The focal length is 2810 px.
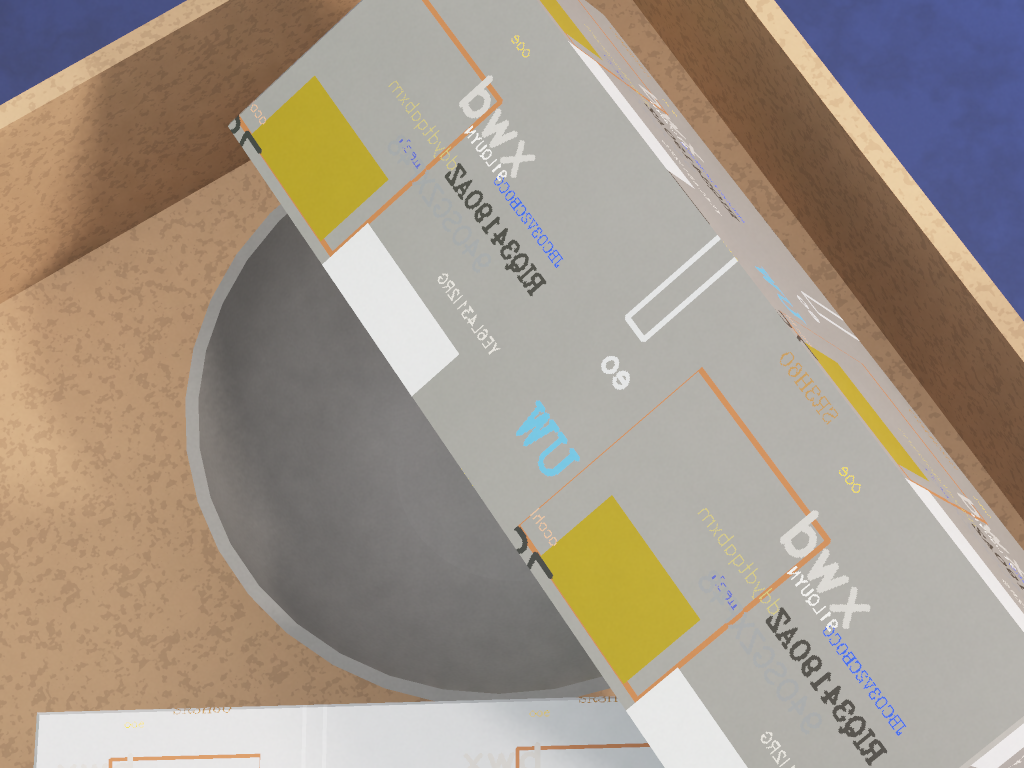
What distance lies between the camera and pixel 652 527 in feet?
1.737

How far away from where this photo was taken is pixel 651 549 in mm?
529

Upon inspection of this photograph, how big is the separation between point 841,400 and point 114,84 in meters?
0.216

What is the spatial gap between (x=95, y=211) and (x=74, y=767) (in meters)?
0.168

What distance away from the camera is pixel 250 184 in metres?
0.713

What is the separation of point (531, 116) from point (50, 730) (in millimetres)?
161

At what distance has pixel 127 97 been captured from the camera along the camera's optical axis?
0.660m

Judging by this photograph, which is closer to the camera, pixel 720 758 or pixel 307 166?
pixel 720 758

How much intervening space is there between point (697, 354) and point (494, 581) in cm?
14.5

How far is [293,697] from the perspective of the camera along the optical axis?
0.659 meters

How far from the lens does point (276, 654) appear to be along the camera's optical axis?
2.176ft

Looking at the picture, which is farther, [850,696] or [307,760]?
[307,760]

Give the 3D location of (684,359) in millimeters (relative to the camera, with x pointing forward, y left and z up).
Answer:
(534, -33, 5)

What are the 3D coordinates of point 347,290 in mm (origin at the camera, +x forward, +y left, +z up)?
(570, 33, 19)

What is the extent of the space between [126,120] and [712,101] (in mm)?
148

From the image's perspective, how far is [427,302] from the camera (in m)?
0.561

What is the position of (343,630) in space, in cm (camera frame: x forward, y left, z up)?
(63.5, 3.8, -5.6)

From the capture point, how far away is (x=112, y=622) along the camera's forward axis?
2.196 ft

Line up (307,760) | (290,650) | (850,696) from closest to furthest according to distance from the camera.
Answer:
1. (850,696)
2. (307,760)
3. (290,650)

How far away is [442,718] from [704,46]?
19.8 centimetres

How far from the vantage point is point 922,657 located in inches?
19.72

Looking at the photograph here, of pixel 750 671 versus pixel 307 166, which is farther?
pixel 307 166

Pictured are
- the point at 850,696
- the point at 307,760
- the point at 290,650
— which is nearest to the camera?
the point at 850,696
